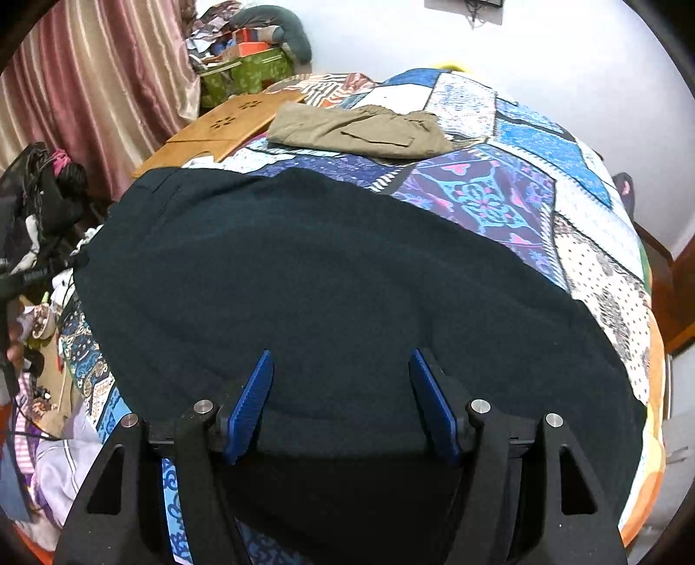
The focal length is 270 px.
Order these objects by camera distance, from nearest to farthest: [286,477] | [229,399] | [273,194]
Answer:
[229,399] → [286,477] → [273,194]

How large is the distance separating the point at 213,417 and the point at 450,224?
0.590 feet

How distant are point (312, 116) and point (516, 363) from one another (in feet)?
1.65

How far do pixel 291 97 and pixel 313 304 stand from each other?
2.697 ft

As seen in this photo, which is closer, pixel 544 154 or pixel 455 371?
pixel 455 371

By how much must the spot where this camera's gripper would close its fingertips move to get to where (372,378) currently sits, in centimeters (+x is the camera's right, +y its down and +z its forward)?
(1.5, 0.7, -0.3)

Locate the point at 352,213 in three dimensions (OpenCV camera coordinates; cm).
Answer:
(0.9, -5.8, 20.1)

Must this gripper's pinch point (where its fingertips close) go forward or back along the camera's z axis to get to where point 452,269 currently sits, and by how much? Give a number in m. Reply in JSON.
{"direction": "forward", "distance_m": 0.026}

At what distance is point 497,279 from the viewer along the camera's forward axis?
0.15 meters

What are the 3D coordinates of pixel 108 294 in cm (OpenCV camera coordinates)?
(-20.4, 0.4, 17.2)

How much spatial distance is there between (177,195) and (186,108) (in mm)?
1536

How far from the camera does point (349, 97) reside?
0.62 metres

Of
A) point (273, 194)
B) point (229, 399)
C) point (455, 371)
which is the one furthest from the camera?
point (273, 194)

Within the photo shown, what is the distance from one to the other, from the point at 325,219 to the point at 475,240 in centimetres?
11.0

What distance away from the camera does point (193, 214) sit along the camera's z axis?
0.23 metres

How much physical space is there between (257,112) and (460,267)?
75.1 centimetres

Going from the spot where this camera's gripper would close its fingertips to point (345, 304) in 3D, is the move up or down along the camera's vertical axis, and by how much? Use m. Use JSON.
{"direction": "up", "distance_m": 0.028}

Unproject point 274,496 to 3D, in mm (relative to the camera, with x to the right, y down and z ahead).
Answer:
(-30, 94, 93)

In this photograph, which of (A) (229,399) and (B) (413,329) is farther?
(B) (413,329)

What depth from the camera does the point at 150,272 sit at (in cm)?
18.2

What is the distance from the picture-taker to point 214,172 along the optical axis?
26.5 cm

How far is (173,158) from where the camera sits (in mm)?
539

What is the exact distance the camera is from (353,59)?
46.00 inches

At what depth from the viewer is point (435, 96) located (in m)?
0.51

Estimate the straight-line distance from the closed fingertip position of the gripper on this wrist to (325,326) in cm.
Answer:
2.3

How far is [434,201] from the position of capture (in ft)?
0.81

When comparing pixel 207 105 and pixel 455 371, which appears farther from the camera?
pixel 207 105
